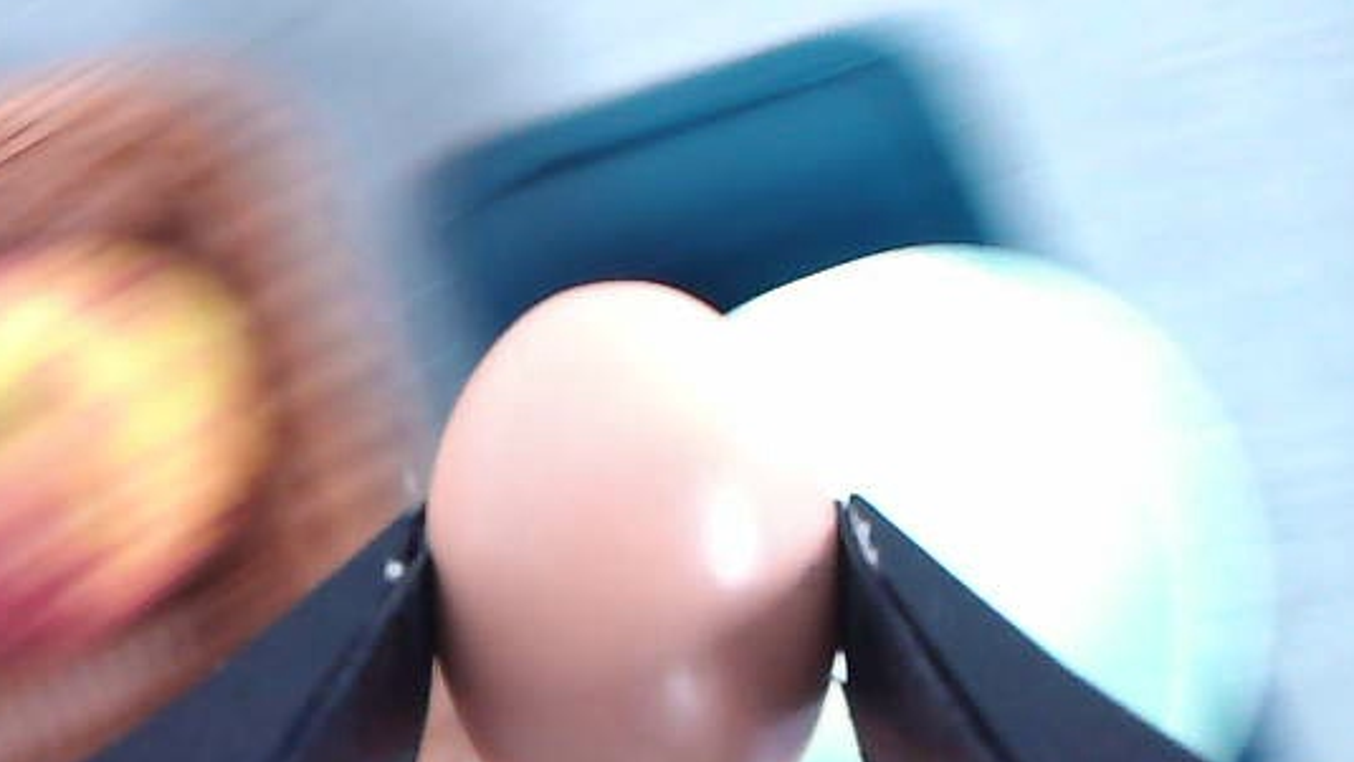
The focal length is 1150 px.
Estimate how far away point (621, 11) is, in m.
0.352
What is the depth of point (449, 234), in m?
0.314
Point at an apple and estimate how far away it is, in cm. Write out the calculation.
Location: (39, 439)
Edge pixels: (17, 253), (56, 643)
Size in pixels = √((56 − 17)² + (643 − 253)²) = 392 px
Real size ≈ 7.6 cm
Depth = focal length × real size ÷ size in pixels = 1150 × 7.6 ÷ 392 = 22.3 cm
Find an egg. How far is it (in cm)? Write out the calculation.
Location: (633, 532)
Edge pixels: (439, 573), (833, 573)
Size in pixels = 833 − 439 = 394 px
Real size ≈ 3.8 cm
Depth = focal length × real size ÷ size in pixels = 1150 × 3.8 ÷ 394 = 11.1 cm
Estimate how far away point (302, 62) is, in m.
0.325
